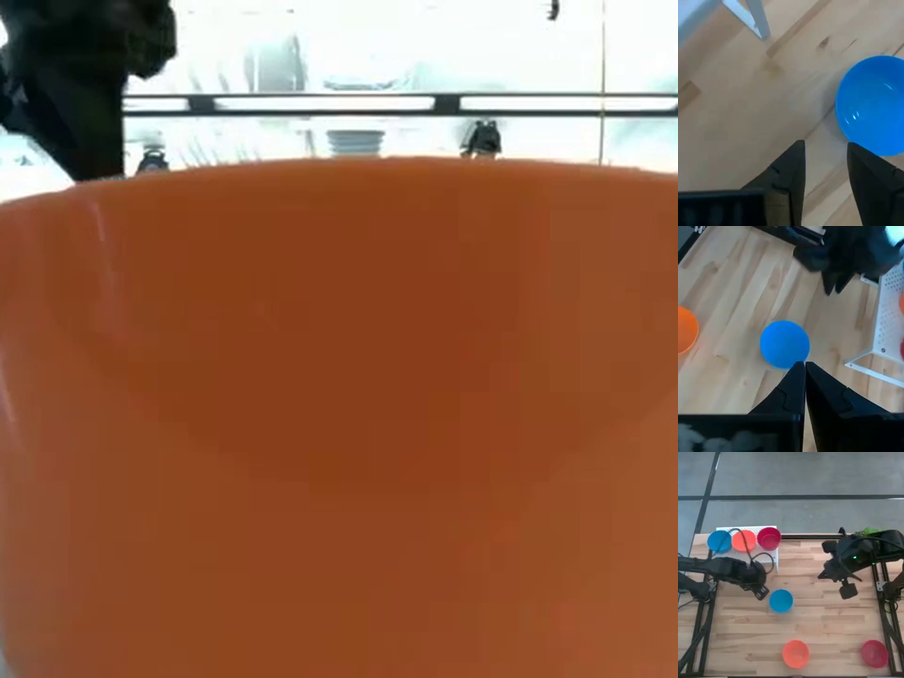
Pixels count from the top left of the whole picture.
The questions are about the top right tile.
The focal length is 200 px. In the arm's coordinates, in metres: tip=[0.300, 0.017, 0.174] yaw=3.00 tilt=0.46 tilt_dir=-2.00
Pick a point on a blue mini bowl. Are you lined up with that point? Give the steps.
Blue mini bowl: at (884, 103)
Spot straight below the gripper: (801, 140)
Gap right in the picture ≈ 0.114 m
Gap up in the picture ≈ 0.050 m
Picture right, in the arm's axes = (cos(yaw), sin(yaw)) = (cos(3.00), sin(3.00)) = (-0.990, 0.141)
Picture up, in the arm's axes = (-sin(yaw), cos(yaw)) = (-0.141, -0.990)
Move = gap right × picture right + gap up × picture up = 0.114 × (-0.990, 0.141) + 0.050 × (-0.141, -0.990) = (-0.120, -0.033) m
Goal = tip + move = (0.300, 0.017) + (-0.120, -0.033) = (0.180, -0.016) m
Length of the move = √((-0.120)² + (-0.033)²) = 0.124 m
Lined up (within 0.02 m)? 0.124 ≥ 0.02, so no
